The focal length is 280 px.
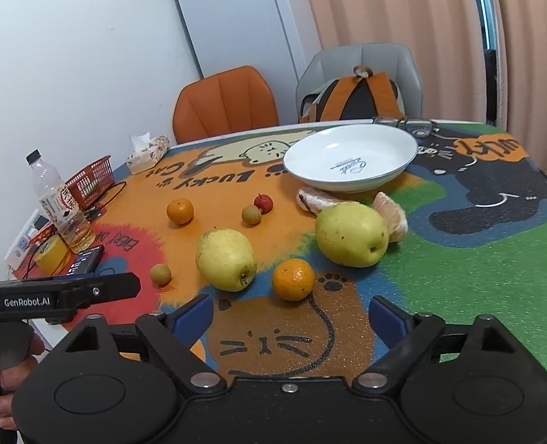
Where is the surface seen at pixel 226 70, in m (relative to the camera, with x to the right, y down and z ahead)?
(-0.239, -0.738, 1.238)

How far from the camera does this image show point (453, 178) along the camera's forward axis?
0.345 metres

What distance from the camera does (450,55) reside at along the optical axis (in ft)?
3.724

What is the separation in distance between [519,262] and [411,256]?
12.4 cm

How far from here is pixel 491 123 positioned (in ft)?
4.284

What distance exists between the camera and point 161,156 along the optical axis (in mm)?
789

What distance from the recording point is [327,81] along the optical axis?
936 mm

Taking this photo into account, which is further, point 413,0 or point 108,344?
point 413,0

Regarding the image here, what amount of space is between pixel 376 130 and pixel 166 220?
15.53 inches

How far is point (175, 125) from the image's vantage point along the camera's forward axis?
3.912ft

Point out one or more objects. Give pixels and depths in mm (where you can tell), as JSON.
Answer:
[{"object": "bottle", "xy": [62, 203], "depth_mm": 432}, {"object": "empty white bowl", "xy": [357, 177]}, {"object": "red basket", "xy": [90, 180]}, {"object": "small orange", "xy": [293, 279], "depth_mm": 248}]

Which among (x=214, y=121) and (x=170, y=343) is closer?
(x=170, y=343)

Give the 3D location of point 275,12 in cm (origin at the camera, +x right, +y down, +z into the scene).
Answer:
(-0.7, -91.3, 99.1)

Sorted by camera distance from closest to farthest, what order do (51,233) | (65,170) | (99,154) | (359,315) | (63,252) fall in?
1. (359,315)
2. (63,252)
3. (51,233)
4. (65,170)
5. (99,154)

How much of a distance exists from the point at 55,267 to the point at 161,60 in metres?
1.059

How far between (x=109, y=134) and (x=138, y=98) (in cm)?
21.4

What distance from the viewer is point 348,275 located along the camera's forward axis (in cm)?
27.0

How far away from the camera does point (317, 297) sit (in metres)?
0.260
